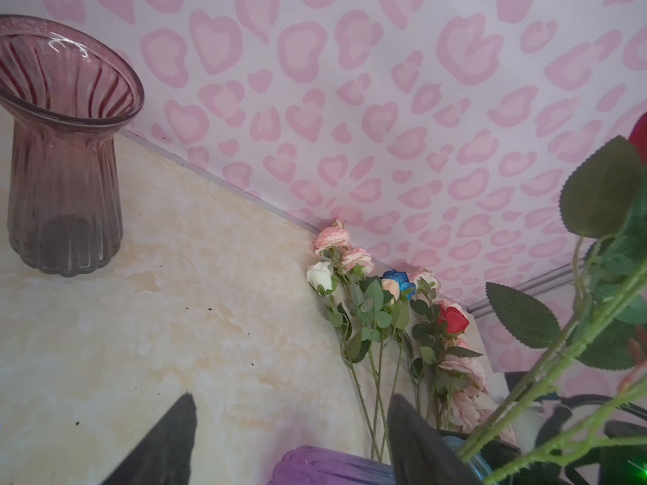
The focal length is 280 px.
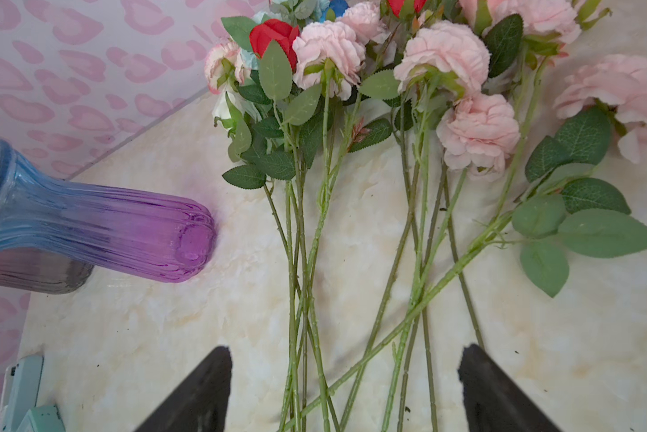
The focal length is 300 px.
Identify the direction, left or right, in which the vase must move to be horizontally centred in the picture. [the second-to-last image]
right

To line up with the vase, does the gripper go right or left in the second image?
left

